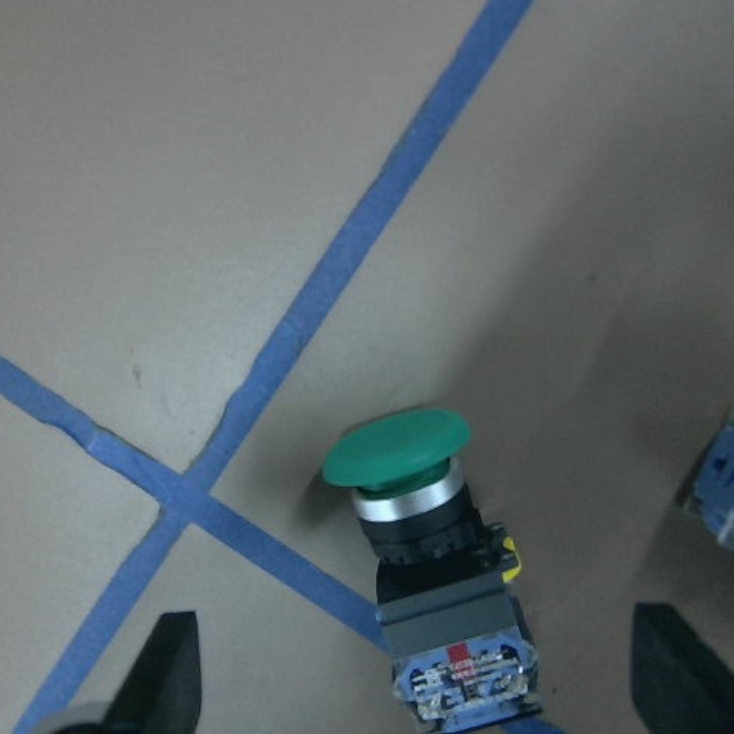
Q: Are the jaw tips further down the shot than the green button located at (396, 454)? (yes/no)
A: yes
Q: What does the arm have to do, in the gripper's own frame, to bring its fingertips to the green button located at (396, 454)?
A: 0.2 cm left; 3.6 cm up; 1.2 cm forward
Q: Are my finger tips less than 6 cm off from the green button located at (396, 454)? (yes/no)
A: yes
